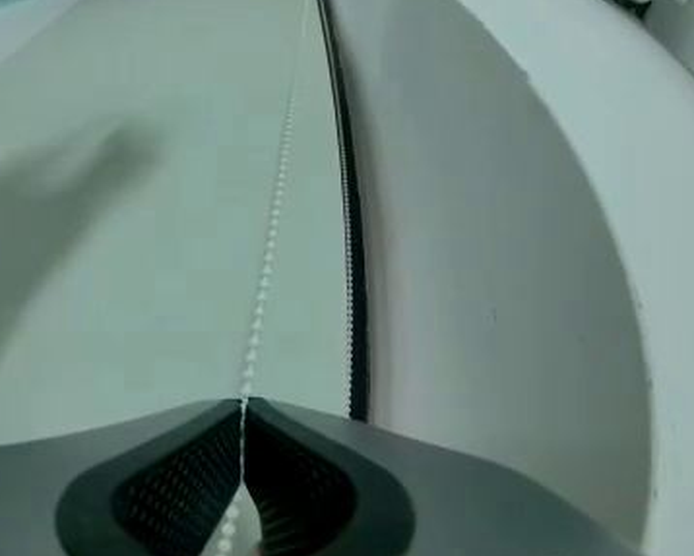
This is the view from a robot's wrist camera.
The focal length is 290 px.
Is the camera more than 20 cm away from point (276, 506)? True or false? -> false
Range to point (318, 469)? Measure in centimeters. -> Depth: 7.6 cm.
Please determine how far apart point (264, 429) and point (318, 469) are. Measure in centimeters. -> Best guess: 2.4 cm.
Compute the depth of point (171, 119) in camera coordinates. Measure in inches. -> About 10.0 in from the camera.
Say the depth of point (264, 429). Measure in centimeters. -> Point (264, 429) sits about 8.9 cm away.
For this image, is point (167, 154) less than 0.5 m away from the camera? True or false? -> true
